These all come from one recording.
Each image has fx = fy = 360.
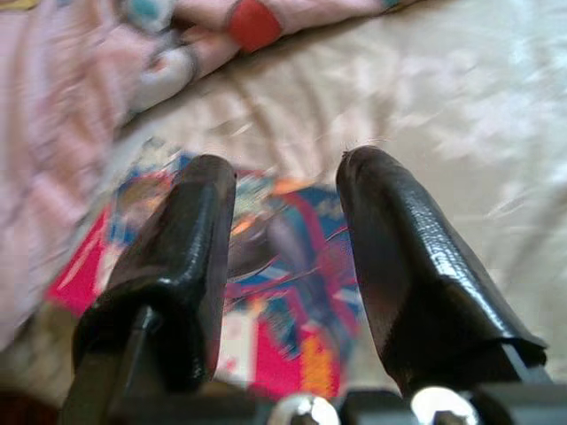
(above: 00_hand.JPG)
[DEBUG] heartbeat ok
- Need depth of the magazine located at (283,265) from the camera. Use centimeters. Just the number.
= 25.4
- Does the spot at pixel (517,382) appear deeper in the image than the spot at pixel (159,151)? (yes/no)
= No.
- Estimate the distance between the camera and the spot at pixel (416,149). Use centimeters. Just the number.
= 31.8
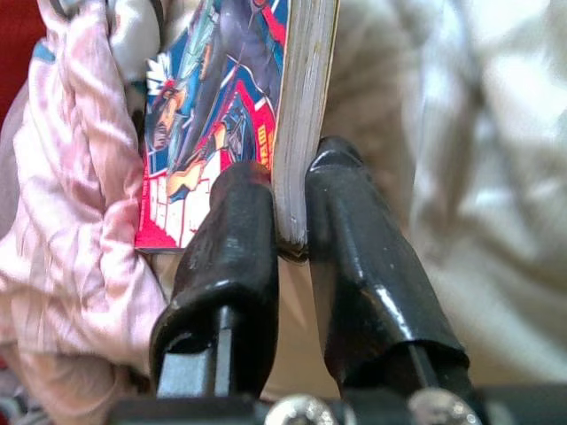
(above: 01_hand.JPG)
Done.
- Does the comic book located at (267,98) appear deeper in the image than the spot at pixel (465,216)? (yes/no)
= Yes.
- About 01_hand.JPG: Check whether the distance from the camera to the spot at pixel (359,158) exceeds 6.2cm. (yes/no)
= Yes.
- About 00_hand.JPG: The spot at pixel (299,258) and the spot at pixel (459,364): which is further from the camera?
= spot at pixel (299,258)
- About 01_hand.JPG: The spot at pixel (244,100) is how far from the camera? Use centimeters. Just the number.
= 14.3
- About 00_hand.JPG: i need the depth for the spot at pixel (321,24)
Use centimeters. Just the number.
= 39.6
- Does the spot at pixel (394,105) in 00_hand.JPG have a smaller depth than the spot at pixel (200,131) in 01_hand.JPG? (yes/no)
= No.
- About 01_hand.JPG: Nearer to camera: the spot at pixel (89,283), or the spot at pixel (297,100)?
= spot at pixel (297,100)
